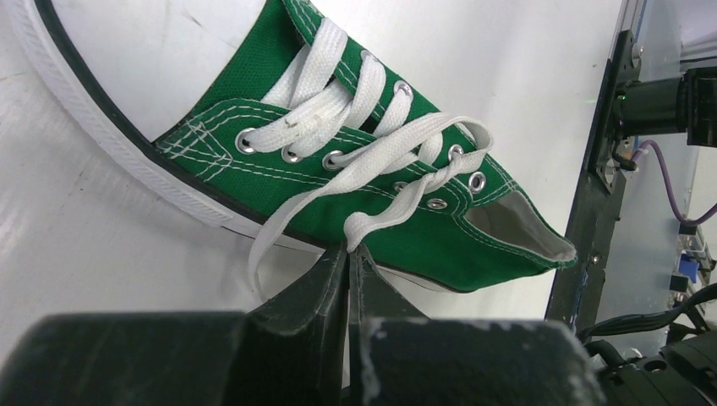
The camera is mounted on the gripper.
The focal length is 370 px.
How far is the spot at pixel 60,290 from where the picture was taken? 12.1 cm
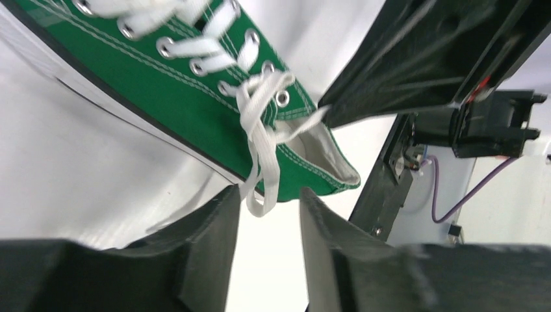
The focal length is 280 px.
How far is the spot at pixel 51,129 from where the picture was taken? 13.7 cm
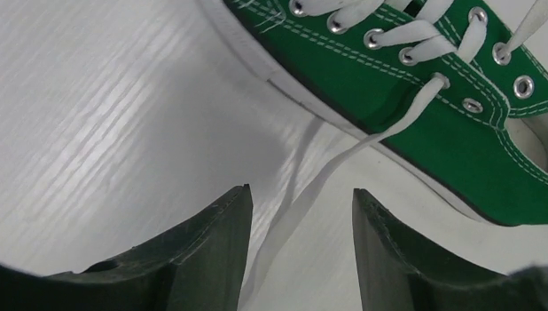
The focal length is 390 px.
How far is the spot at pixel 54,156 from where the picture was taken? 17.5 cm
